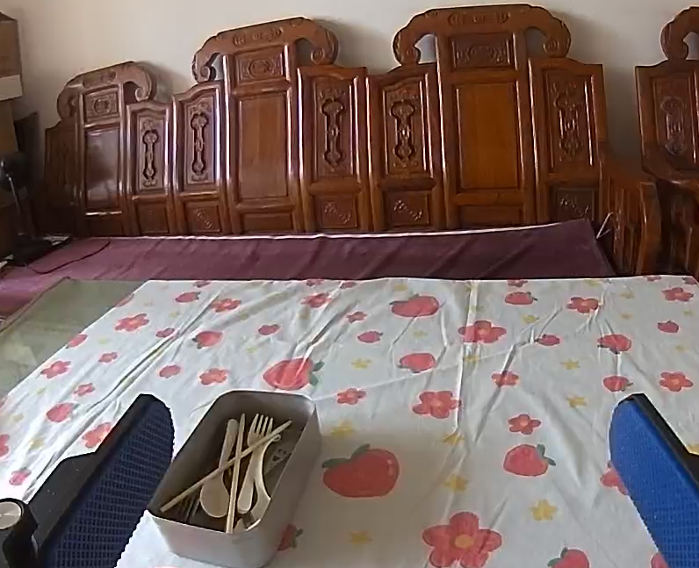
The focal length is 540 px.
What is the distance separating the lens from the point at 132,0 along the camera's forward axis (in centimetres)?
169.5

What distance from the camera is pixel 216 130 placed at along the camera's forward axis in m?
1.718

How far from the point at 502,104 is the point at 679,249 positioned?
66.5cm

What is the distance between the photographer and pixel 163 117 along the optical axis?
1.775 metres

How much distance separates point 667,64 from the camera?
1.256m

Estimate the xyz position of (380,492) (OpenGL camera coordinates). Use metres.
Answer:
(0.028, -0.207, -0.511)

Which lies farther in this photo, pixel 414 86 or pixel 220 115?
pixel 220 115

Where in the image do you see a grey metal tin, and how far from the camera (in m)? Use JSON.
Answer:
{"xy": [206, 534], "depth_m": 0.416}

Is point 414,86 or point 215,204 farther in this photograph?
point 215,204

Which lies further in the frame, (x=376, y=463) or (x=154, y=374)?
(x=154, y=374)

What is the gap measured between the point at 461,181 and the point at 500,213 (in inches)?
5.72

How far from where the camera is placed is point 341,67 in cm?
154.9

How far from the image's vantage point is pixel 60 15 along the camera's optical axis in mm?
1802

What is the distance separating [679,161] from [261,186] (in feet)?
4.201

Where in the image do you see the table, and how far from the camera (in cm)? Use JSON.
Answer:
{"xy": [483, 538], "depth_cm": 43.5}

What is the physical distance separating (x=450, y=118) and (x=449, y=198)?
23.3 cm

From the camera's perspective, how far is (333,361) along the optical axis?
749mm

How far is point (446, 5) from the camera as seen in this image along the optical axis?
1.429 m

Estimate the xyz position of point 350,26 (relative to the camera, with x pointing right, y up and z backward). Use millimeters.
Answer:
(-6, 789, -1535)
